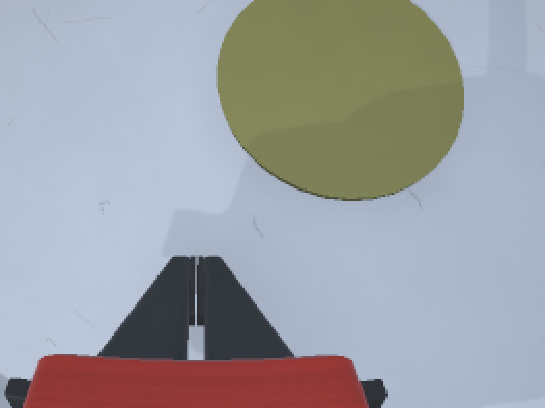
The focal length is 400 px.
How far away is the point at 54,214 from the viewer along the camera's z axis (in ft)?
0.460

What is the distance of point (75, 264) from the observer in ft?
0.447

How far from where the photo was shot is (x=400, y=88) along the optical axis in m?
0.143

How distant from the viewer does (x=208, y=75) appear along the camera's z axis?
0.150 m

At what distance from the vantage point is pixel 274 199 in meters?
0.140

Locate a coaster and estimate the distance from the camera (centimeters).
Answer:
(340,88), 14.3 centimeters

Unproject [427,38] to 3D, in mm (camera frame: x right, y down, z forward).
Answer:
(65, -65, 147)

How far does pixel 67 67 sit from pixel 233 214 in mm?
99

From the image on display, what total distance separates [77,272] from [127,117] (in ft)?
0.207

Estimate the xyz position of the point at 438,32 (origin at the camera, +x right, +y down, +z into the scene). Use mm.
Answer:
(71, -69, 148)

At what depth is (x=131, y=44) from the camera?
0.154m

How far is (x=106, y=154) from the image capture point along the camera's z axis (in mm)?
144

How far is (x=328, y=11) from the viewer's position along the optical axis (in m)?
0.150
